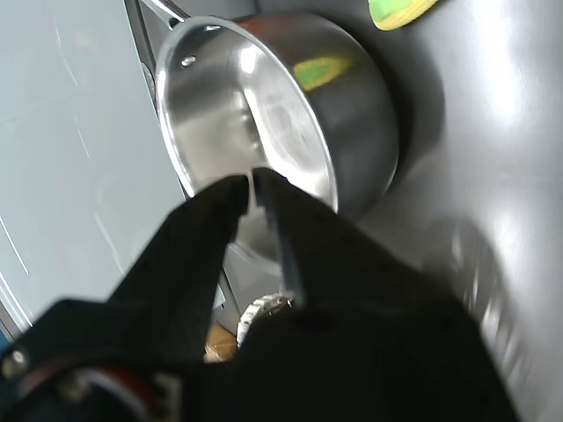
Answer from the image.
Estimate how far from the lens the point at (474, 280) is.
0.283m

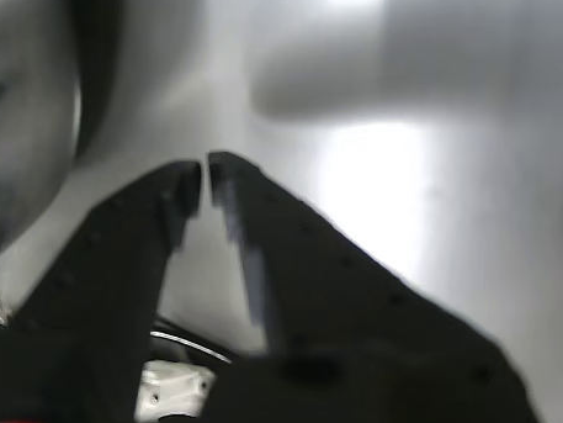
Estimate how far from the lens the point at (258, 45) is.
0.127m

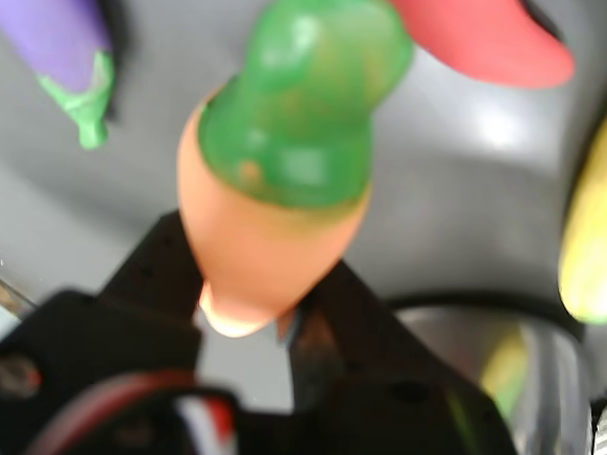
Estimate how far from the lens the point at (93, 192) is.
0.217m

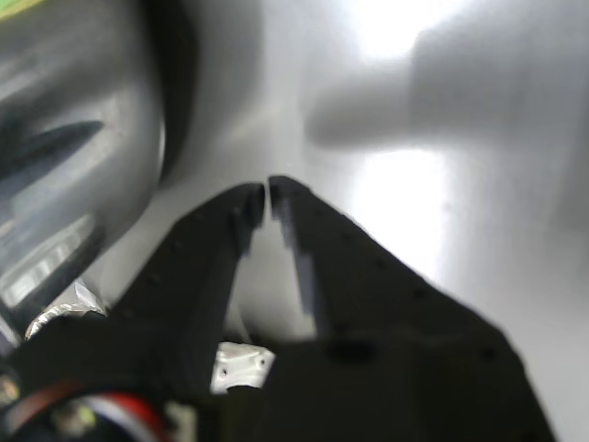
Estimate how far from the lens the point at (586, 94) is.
0.082m

